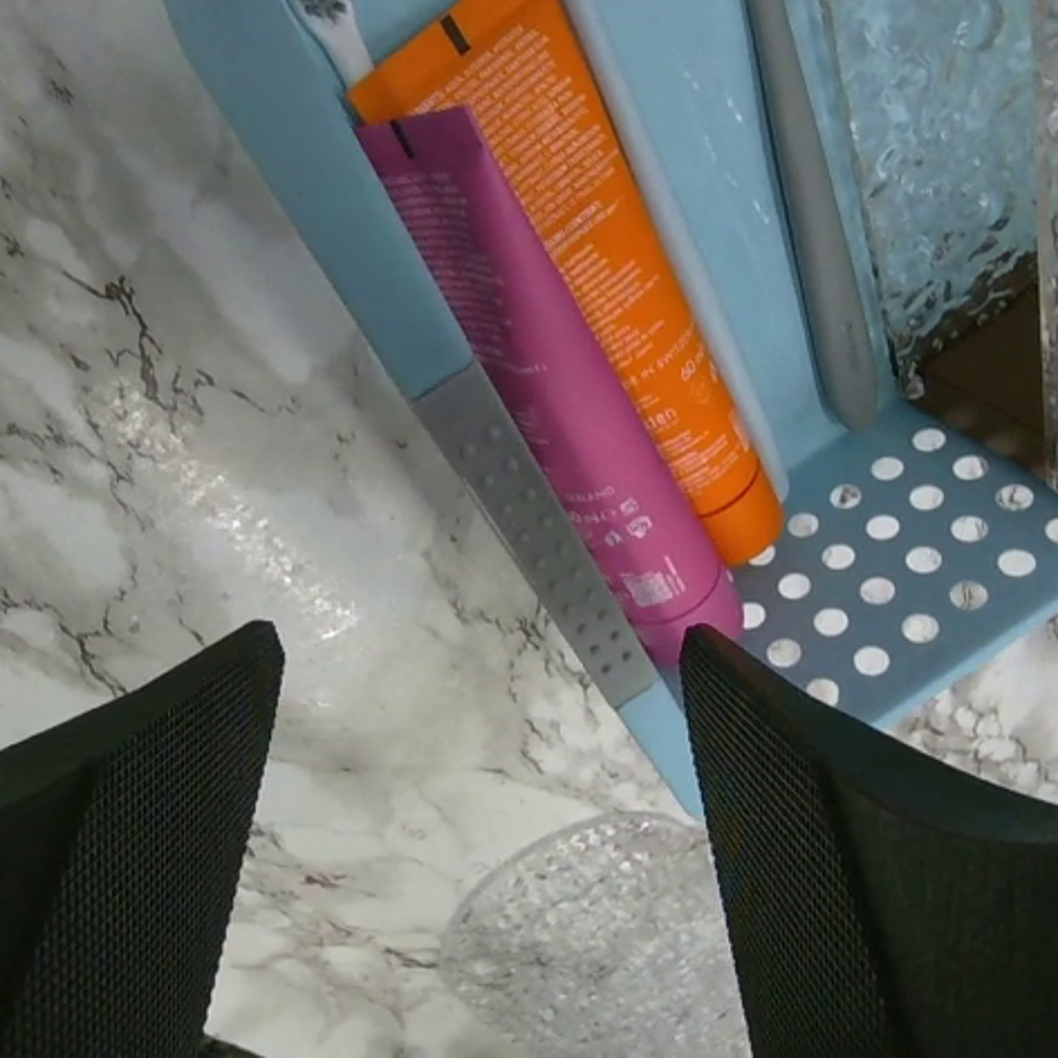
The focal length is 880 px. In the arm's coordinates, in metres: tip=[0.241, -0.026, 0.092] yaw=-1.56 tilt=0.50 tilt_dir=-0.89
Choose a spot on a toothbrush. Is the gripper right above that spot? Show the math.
Toothbrush: at (328, 32)
Spot straight below the gripper: (358, 441)
Offset right in the picture ≈ 0.002 m
Offset up in the picture ≈ 0.087 m
Picture right, in the arm's axes = (cos(yaw), sin(yaw)) = (cos(-1.56), sin(-1.56)) = (0.011, -1.000)
Picture up, in the arm's axes = (-sin(yaw), cos(yaw)) = (1.000, 0.011)
Move = offset right · picture right + offset up · picture up = 0.002 · (0.011, -1.000) + 0.087 · (1.000, 0.011) = (0.087, -0.001) m
Goal = tip + move = (0.241, -0.026) + (0.087, -0.001) = (0.328, -0.027) m
Distance to move = √(0.087² + (-0.001)²) = 0.087 m
Lined up (within 0.02 m)? 0.087 ≥ 0.02, so no
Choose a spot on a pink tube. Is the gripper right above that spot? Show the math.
Pink tube: at (534, 341)
Spot straight below the gripper: (358, 441)
Offset right in the picture ≈ 0.026 m
Offset up in the picture ≈ 0.038 m
Picture right, in the arm's axes = (cos(yaw), sin(yaw)) = (cos(-1.56), sin(-1.56)) = (0.011, -1.000)
Picture up, in the arm's axes = (-sin(yaw), cos(yaw)) = (1.000, 0.011)
Move = offset right · picture right + offset up · picture up = 0.026 · (0.011, -1.000) + 0.038 · (1.000, 0.011) = (0.038, -0.026) m
Goal = tip + move = (0.241, -0.026) + (0.038, -0.026) = (0.279, -0.052) m
Distance to move = √(0.038² + (-0.026)²) = 0.046 m
Lined up (within 0.02 m)? 0.046 ≥ 0.02, so no
